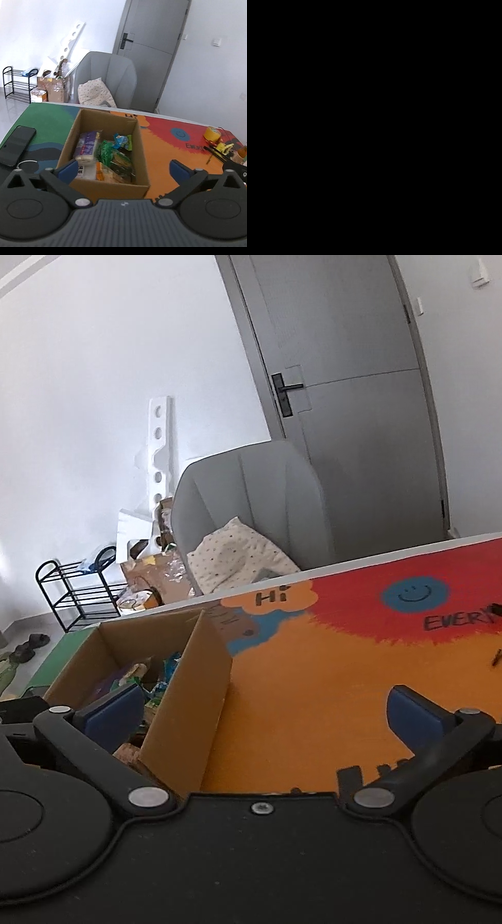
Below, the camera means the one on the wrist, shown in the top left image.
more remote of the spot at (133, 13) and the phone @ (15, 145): The spot at (133, 13).
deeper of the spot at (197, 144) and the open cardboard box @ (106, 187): The spot at (197, 144).
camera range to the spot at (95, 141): 0.3 meters.
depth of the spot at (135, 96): 2.2 meters.
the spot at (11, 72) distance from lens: 1.6 meters.
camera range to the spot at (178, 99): 1.7 meters.
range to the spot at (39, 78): 1.5 meters.
